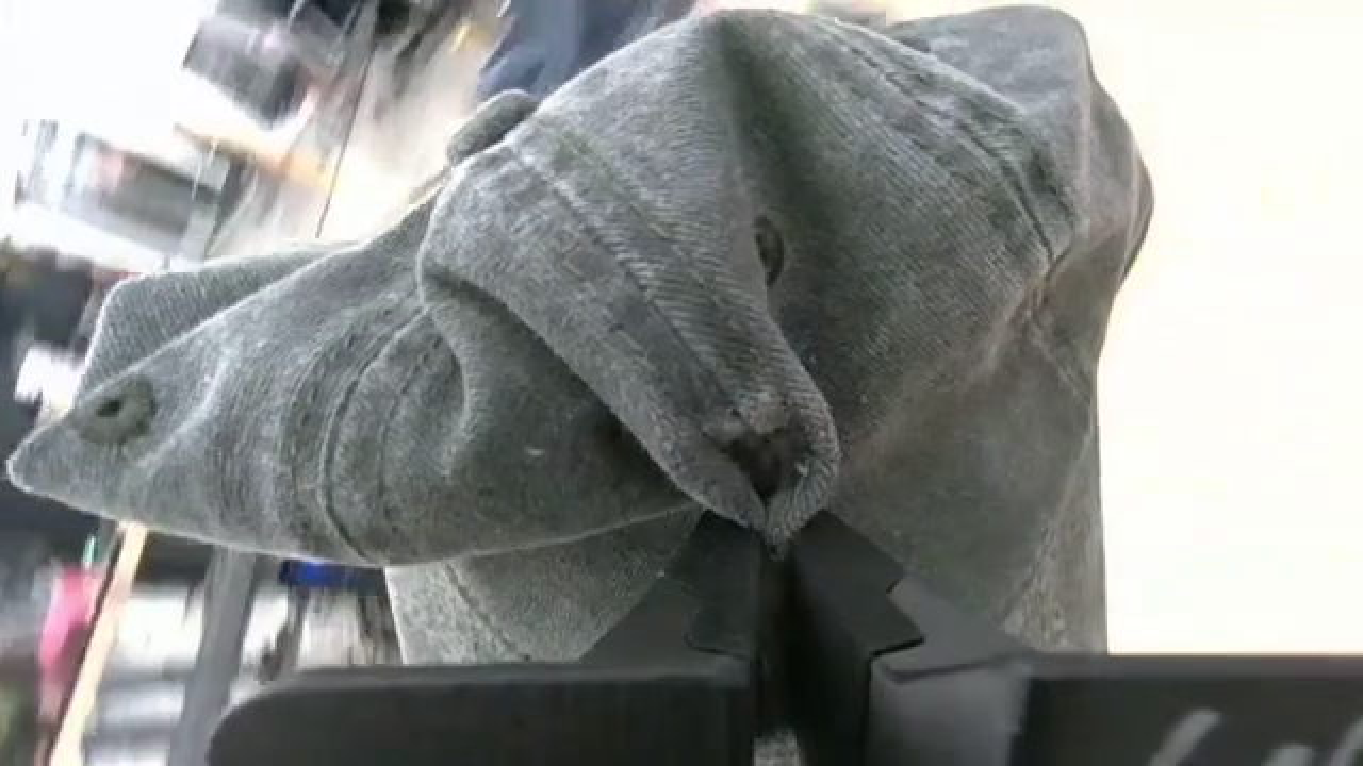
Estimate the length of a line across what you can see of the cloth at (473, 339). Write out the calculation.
Real size ≈ 18.3 cm
Opposite edges: (94, 347), (1103, 326)
Size in the image = sqrt((1103 - 94)^2 + (347 - 326)^2) = 1009 px
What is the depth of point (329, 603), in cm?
257.4
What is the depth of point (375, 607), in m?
2.546
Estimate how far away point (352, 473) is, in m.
0.098
